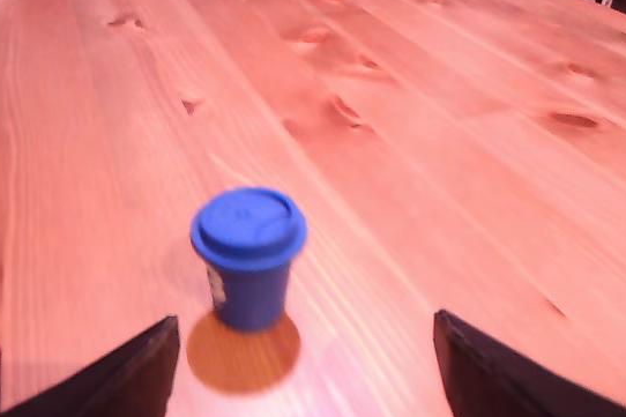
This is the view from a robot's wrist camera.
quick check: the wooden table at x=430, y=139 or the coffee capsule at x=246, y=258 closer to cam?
The coffee capsule is nearer the lens.
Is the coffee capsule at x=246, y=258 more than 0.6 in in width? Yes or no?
yes
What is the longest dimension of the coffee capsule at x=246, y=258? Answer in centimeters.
Best guess, 4.7 cm.
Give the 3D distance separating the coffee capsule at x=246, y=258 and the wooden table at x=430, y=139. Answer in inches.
Close to 6.7 in.
